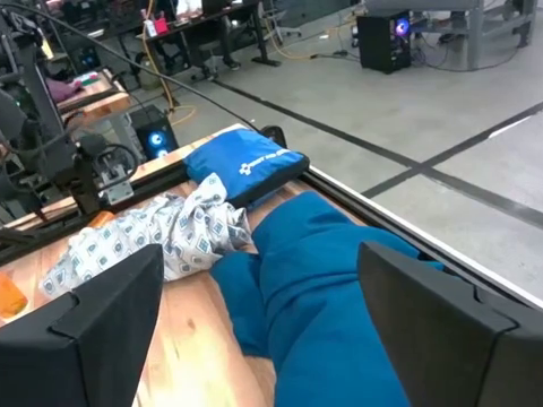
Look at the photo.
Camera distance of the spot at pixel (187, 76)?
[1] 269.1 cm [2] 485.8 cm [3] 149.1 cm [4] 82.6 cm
2
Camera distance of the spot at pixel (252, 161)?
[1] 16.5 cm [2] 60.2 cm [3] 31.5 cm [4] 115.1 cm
2
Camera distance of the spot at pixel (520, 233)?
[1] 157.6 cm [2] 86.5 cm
1
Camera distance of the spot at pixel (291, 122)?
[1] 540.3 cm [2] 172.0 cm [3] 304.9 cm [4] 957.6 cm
3
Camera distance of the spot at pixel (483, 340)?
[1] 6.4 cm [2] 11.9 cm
1
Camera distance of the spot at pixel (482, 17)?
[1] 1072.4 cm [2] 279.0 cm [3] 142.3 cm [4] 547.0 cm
2
